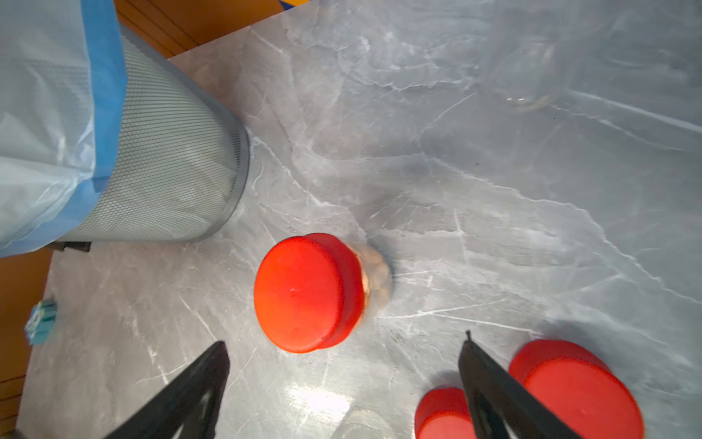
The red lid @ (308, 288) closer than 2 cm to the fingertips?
no

